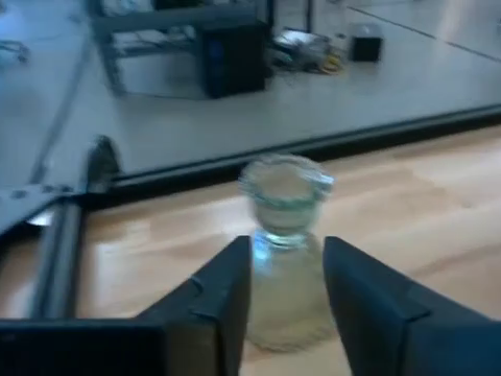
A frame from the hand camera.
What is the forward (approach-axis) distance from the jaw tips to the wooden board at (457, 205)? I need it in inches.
Counting only the direction the gripper points, the wooden board at (457, 205) is ahead of the jaw tips by 5.9 inches.
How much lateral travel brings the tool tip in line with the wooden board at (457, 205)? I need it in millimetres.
Lining my fingers up with the wooden board at (457, 205) takes a sideways move of 147 millimetres to the right.
